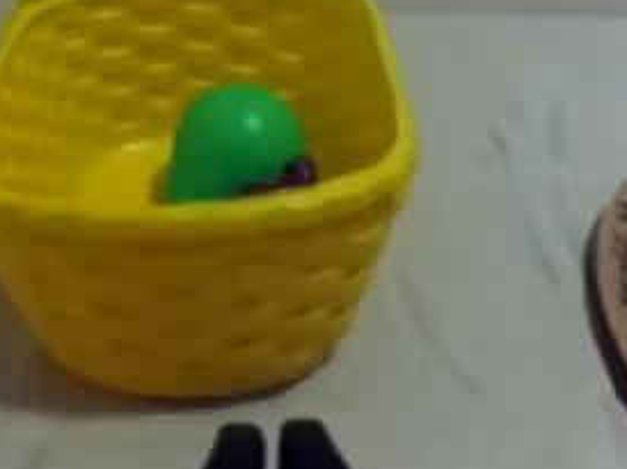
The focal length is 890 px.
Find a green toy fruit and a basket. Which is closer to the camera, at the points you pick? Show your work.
Green toy fruit: pixel (241, 147), depth ≈ 42.3 cm
Basket: pixel (181, 298), depth ≈ 32.7 cm
Compare the depths: 32.7 < 42.3
Answer: basket
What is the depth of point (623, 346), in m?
0.378
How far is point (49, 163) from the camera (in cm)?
45.4
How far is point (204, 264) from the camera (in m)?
0.316
